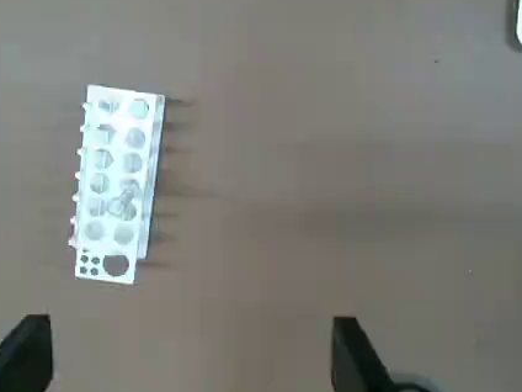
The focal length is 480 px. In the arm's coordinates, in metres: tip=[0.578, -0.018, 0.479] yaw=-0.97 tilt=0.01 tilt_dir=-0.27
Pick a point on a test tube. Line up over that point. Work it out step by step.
Test tube: pixel (123, 207)
Where the gripper would land: (216, 163)
Offset right in the image ~ -0.104 m
Offset up in the image ~ -0.039 m
Image right, in the arm's axes = (cos(yaw), sin(yaw)) = (cos(-0.97), sin(-0.97)) = (0.565, -0.825)
Image up, in the arm's axes = (-sin(yaw), cos(yaw)) = (0.825, 0.565)
Move = offset right * image right + offset up * image up = -0.104 * (0.565, -0.825) + (-0.039) * (0.825, 0.565) = (-0.091, 0.064) m
New position = tip + move = (0.578, -0.018) + (-0.091, 0.064) = (0.487, 0.046) m
Length of the move = sqrt((-0.091)**2 + 0.064**2) = 0.111 m
Lined up before the move (within 0.02 m)? 0.111 >= 0.02, so no
